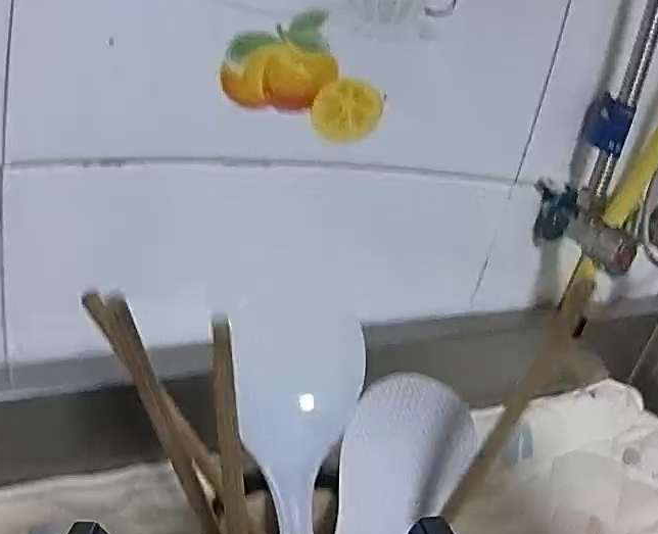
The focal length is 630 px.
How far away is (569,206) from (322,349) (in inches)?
10.35

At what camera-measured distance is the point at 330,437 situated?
29.3cm

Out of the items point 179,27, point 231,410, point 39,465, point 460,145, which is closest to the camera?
point 231,410

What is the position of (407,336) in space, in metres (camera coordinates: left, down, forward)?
(-0.053, 0.046, 0.424)

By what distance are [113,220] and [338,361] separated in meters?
0.13

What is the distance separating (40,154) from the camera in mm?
260

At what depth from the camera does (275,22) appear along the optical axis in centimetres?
28.9

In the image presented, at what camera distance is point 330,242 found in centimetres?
37.5

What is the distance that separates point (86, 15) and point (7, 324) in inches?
6.19

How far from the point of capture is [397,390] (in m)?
0.29

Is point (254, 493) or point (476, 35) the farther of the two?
point (476, 35)

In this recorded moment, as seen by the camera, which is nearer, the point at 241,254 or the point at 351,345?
the point at 351,345

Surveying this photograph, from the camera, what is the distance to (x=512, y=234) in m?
0.46

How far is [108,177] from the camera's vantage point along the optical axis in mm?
283

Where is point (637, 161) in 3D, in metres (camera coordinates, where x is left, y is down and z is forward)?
(-0.256, -0.095, 0.477)

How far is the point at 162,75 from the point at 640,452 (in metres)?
0.52

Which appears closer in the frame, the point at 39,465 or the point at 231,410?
the point at 231,410

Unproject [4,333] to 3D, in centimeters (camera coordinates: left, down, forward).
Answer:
(16.4, 3.0, 28.9)

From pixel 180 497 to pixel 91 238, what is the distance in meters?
0.17

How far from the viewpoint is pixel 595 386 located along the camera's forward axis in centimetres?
59.4

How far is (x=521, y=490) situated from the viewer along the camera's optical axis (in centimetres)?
46.6

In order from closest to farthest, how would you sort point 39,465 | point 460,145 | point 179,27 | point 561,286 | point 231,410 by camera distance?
point 231,410, point 179,27, point 39,465, point 460,145, point 561,286

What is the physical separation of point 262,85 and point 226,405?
159mm
